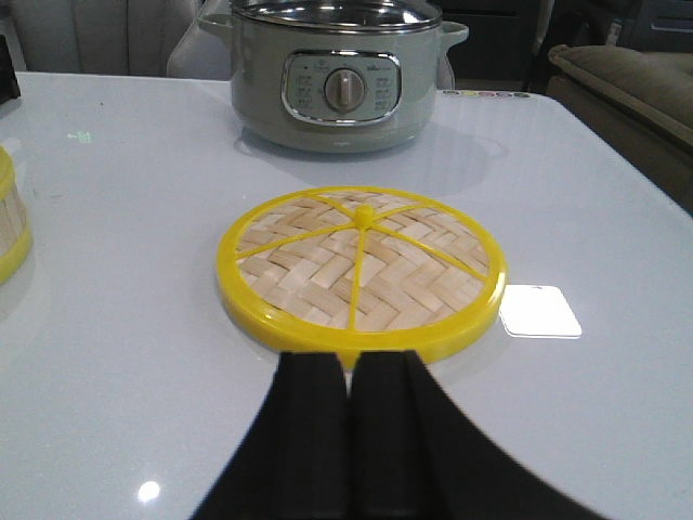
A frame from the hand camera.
Tell me the distance from the camera to the pot located at column 339, row 70. (in inches) Answer: 20.4
The spot at column 149, row 143 is how far from the camera in inches? Answer: 23.9
am i right that the lid located at column 362, row 271 is further from camera than the spot at column 625, row 40
(yes/no) Answer: no
